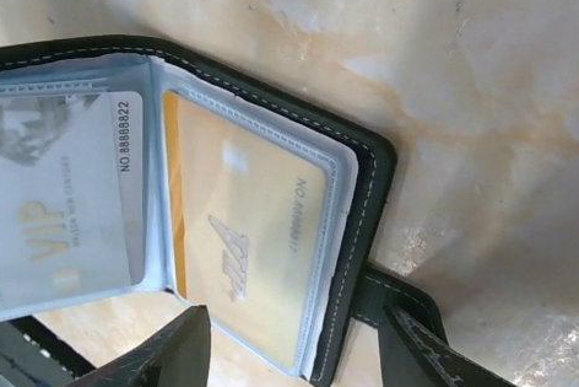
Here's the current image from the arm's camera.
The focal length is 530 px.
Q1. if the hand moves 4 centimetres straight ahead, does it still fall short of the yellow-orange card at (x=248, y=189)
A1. No

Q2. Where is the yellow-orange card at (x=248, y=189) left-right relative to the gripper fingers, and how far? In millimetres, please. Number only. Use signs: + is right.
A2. -12

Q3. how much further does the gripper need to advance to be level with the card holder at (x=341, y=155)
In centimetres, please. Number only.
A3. 1.5

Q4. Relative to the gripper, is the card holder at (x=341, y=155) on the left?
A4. No

